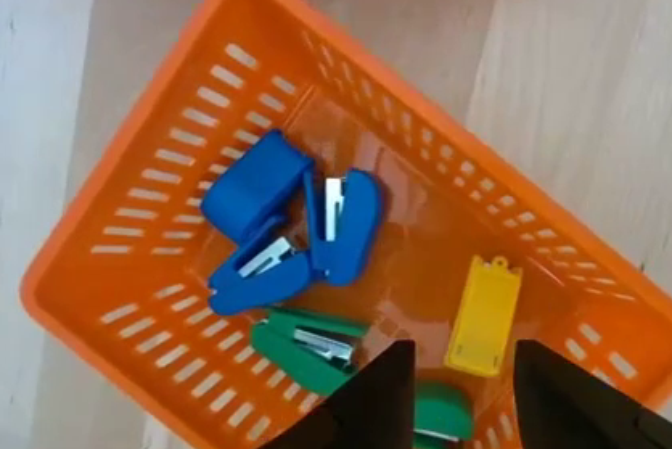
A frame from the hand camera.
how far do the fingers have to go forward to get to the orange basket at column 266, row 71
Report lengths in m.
0.076 metres.
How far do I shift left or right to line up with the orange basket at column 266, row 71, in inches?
Left: 2.2 inches.
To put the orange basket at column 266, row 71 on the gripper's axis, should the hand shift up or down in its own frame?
Up.
